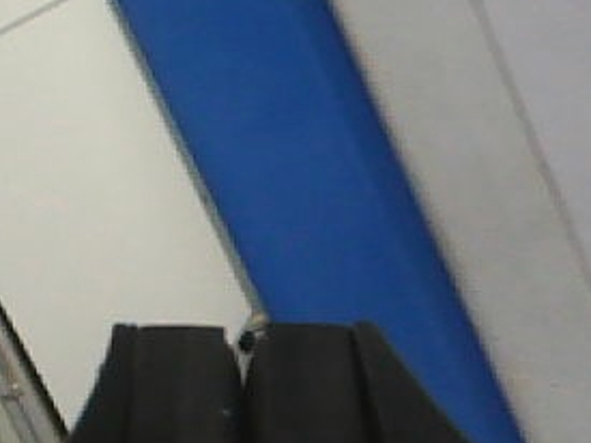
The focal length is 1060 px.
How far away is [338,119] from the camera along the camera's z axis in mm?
258

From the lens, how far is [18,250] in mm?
2406

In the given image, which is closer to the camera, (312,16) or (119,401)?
(119,401)

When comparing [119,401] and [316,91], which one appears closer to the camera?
[119,401]

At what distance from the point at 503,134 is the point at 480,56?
2.0cm

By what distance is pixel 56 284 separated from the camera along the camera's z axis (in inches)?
97.71

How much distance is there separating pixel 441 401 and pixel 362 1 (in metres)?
0.107

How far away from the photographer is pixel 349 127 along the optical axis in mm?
259

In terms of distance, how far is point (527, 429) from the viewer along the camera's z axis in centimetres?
28.5

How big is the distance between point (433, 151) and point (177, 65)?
0.066 m

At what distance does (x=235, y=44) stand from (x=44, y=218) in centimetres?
232.1

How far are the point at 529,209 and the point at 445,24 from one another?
50mm

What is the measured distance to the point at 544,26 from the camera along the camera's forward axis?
241 millimetres

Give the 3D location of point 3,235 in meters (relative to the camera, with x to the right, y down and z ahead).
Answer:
(-0.656, 0.032, 2.370)

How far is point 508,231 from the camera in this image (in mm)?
263

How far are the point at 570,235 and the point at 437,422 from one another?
0.563 feet

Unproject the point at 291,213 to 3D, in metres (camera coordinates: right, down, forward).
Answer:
(-0.001, -0.002, 0.272)

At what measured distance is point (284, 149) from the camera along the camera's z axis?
26.5cm

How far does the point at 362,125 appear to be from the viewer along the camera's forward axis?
26.0 centimetres

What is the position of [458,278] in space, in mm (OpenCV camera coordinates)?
(41, 14, 272)

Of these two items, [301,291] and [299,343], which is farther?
[301,291]
